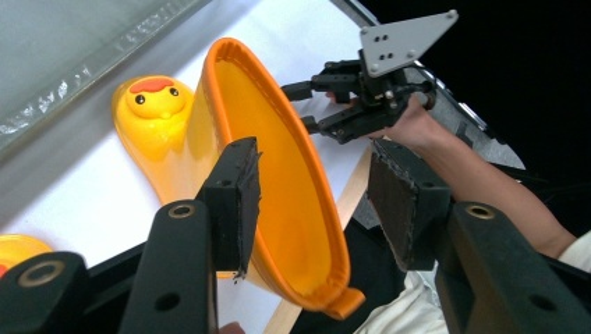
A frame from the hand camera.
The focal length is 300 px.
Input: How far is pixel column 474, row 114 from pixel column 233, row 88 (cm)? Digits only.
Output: 163.3
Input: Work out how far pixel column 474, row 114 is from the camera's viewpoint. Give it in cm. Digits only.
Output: 149.9
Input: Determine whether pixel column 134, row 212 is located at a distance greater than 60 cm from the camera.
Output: Nope
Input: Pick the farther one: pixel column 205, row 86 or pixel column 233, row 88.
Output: pixel column 233, row 88
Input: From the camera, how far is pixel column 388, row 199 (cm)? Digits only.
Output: 9.4
